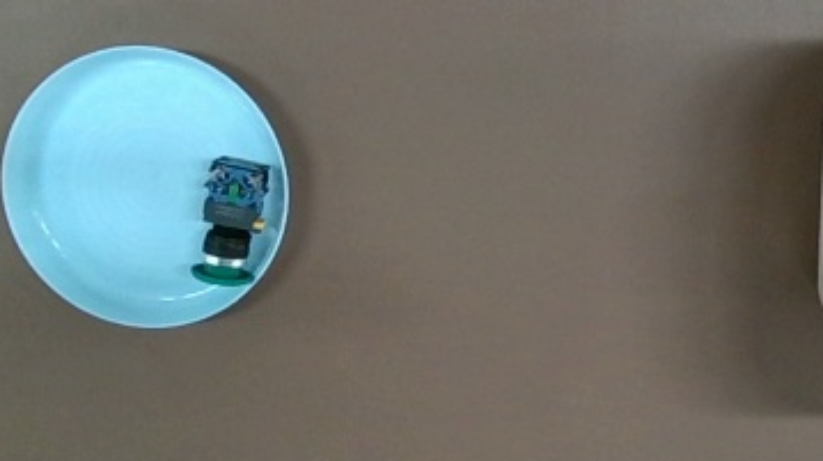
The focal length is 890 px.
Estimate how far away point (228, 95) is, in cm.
56.9
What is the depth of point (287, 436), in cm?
61.0
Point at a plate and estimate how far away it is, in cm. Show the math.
Position in the image: (115, 141)
Endpoints: (3, 186), (287, 186)
Apparent size = 287 - 3 = 284 px
Physical size ≈ 18.3 cm
Distance from the camera = focal length · physical size / apparent size = 890 · 18.3 / 284 = 57.3 cm
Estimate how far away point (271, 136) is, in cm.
55.7
